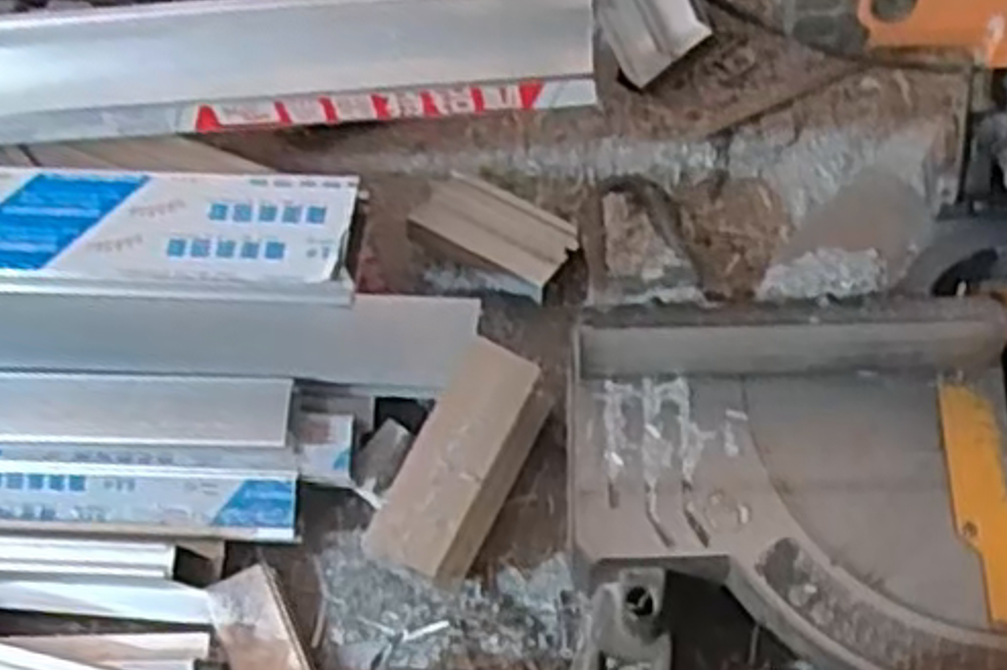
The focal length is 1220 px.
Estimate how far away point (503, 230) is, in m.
0.82
